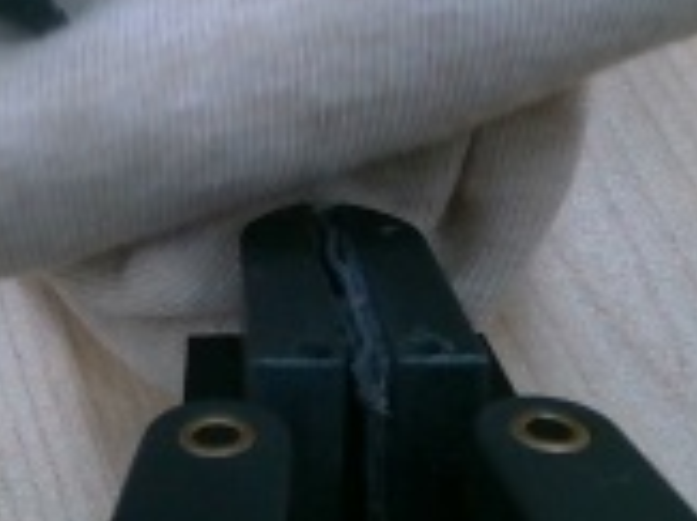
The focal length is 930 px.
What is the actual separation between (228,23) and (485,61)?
2.2cm

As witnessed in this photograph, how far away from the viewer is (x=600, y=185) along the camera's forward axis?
0.410 ft

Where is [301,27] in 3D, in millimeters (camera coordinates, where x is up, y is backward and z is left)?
(19, -75, 4)

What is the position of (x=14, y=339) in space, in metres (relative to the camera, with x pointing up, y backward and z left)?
(-0.010, -0.115, 0.042)

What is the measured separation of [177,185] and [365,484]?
2.7 centimetres

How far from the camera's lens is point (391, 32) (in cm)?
7.6

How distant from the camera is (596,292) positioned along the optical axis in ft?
0.39

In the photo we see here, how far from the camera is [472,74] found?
0.08 m

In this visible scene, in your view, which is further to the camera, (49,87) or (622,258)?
(622,258)

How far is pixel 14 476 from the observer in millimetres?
109

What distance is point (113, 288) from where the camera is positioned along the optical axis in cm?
8.3

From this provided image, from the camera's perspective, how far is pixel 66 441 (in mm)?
110

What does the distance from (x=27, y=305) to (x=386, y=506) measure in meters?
0.07

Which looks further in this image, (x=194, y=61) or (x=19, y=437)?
(x=19, y=437)

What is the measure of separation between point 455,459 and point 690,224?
69 millimetres

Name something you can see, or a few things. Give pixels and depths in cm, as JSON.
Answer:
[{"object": "rolled beige sock", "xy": [275, 70], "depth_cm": 7.6}]

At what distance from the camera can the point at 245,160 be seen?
0.07 meters
